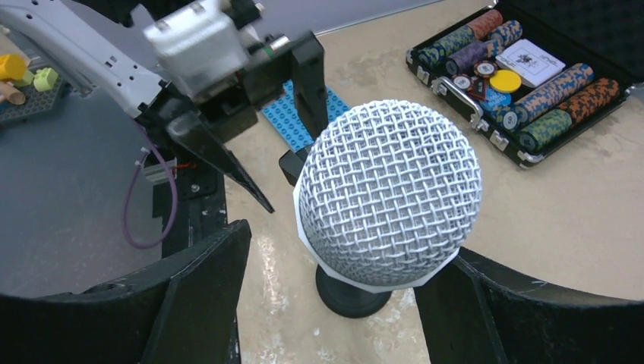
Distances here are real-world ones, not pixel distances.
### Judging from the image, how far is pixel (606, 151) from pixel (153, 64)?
89.6 centimeters

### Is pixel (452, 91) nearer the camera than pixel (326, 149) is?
No

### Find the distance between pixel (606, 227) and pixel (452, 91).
29.2 centimeters

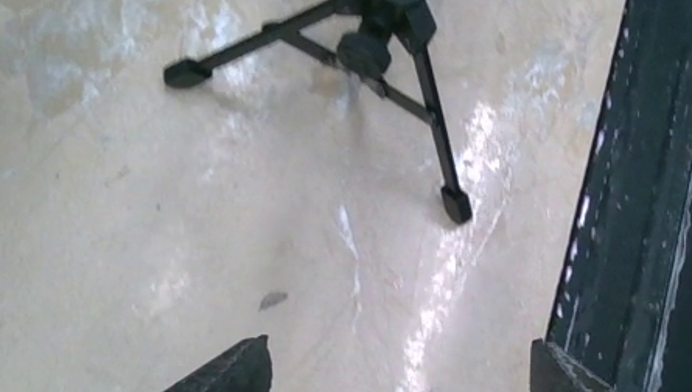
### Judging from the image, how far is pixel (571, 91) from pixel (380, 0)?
16.7 centimeters

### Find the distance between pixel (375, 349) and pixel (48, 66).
20.3 centimeters

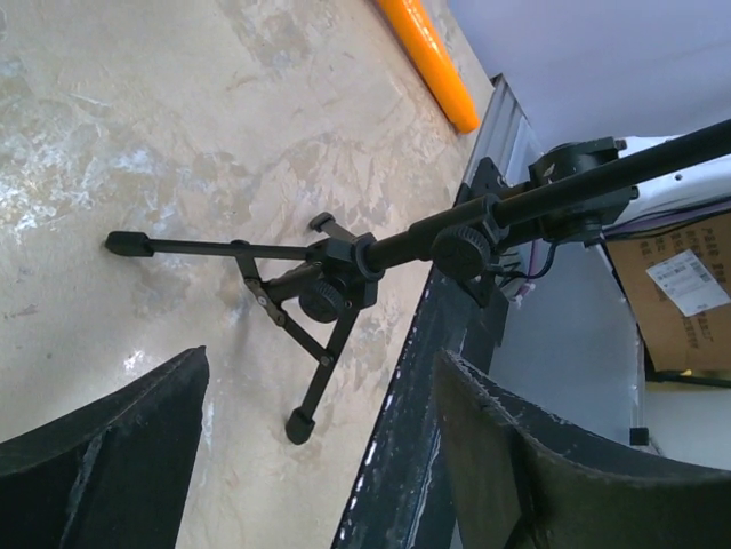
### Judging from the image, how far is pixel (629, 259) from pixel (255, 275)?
80.6 centimeters

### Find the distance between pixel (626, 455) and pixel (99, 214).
25.5 centimeters

